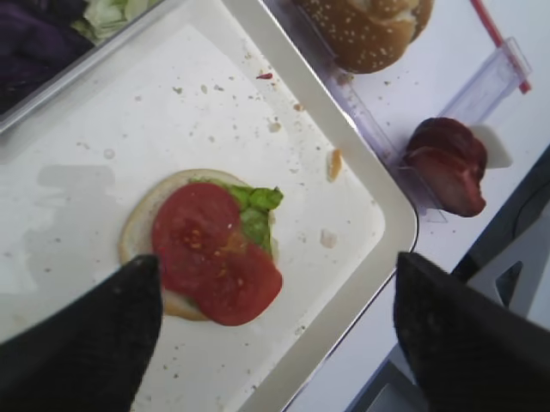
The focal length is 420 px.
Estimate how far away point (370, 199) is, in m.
0.309
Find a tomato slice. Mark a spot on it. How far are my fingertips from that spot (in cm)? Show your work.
Where the fingertips would meet: pixel (279, 283), depth ≈ 12.1 cm
Tomato slice: pixel (210, 263), depth ≈ 23.1 cm
Forward = object depth - fingertip depth = 23.1 - 12.1 = 11.0 cm
Right of the fingertips ≈ -3.7 cm
Down from the fingertips ≈ 1.5 cm
Straight-line distance = √(forward² + right² + down²) = √(11.0² + (-3.7)² + 1.5²) = 11.7 cm
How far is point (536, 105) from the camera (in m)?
0.381
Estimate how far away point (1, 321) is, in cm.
21.9
